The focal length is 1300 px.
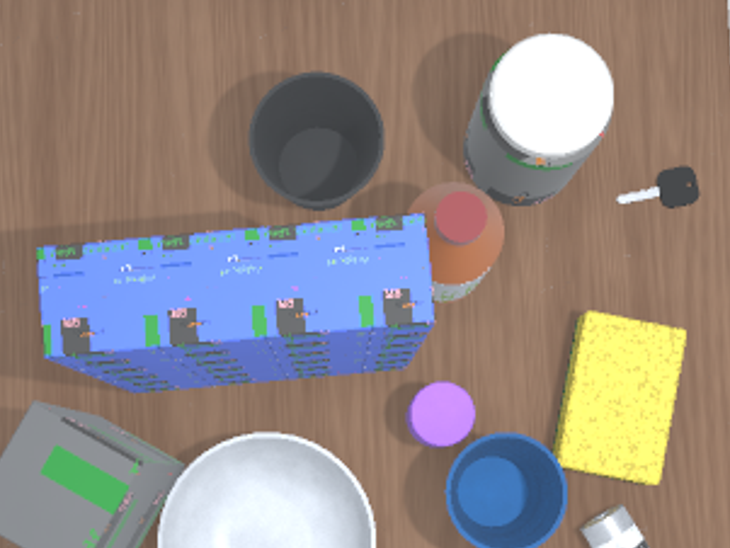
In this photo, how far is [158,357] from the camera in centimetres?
67.2

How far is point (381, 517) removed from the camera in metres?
0.891

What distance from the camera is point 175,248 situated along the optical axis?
2.068 ft

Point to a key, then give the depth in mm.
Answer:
(670, 187), 927 mm

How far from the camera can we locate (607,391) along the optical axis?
0.872m

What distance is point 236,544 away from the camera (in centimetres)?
88.2

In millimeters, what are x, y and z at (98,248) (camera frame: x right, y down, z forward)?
(-129, -12, 630)

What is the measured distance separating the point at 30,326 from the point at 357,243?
0.362 meters

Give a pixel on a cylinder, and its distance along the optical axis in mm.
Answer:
[440,415], 849 mm

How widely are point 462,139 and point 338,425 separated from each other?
0.221 m

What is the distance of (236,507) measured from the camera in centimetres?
88.6

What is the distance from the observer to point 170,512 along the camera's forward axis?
85.0cm

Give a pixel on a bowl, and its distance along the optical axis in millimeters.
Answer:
[267,541], 883 millimeters

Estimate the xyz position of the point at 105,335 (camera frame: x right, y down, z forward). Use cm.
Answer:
(-12.5, 3.0, 62.3)

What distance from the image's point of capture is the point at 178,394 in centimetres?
90.1
